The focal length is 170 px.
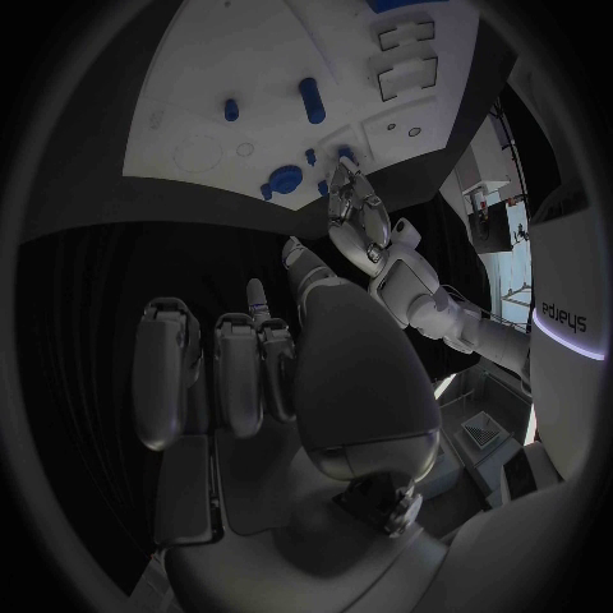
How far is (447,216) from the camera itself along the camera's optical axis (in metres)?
1.030

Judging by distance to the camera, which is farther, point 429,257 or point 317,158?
point 429,257

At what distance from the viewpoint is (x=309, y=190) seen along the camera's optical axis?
0.353 m

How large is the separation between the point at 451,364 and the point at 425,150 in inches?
71.87

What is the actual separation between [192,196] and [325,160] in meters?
0.228

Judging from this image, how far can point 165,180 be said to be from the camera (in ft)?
0.539

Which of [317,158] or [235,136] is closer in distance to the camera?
[235,136]

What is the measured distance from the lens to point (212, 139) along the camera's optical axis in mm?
146

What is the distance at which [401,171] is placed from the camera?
0.327 m

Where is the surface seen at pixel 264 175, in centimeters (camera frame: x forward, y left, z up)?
(25.3, 6.3, 17.6)

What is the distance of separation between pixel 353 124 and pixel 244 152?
0.153m

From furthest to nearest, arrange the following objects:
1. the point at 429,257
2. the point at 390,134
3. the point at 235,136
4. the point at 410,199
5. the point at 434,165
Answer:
the point at 429,257 > the point at 410,199 > the point at 434,165 > the point at 390,134 > the point at 235,136

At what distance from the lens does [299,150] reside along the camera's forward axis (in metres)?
0.216

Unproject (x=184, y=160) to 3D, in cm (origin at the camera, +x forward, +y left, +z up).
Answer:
(15.3, 14.6, 14.5)

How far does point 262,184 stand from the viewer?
0.275 m

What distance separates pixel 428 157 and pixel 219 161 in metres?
0.418

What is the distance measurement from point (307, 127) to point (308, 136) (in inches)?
0.68

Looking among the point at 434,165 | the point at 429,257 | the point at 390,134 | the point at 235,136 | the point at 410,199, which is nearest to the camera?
the point at 235,136

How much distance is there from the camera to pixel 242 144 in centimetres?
17.3

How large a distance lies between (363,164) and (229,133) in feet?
0.824

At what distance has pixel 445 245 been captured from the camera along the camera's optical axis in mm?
1092

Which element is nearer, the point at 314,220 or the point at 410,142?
the point at 410,142

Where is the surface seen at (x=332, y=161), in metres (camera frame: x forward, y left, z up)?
(0.256, -0.053, 0.202)
